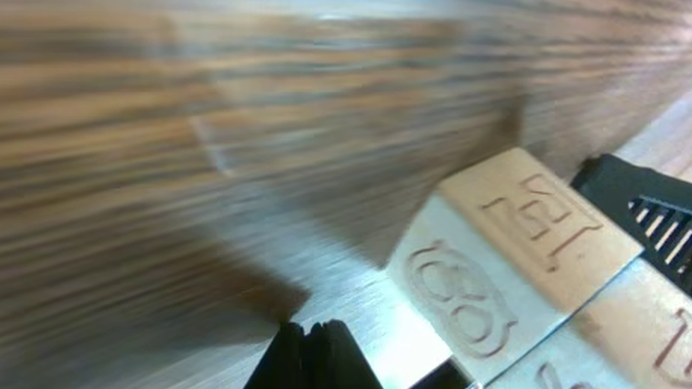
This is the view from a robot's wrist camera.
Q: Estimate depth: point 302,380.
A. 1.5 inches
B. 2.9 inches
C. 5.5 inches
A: B. 2.9 inches
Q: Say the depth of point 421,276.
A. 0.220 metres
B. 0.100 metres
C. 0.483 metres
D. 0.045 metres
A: B. 0.100 metres
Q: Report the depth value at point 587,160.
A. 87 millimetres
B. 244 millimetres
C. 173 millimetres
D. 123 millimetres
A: C. 173 millimetres
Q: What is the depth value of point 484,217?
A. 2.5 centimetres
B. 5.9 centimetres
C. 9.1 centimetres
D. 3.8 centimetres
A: C. 9.1 centimetres
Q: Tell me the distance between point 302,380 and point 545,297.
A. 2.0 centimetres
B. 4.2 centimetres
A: B. 4.2 centimetres
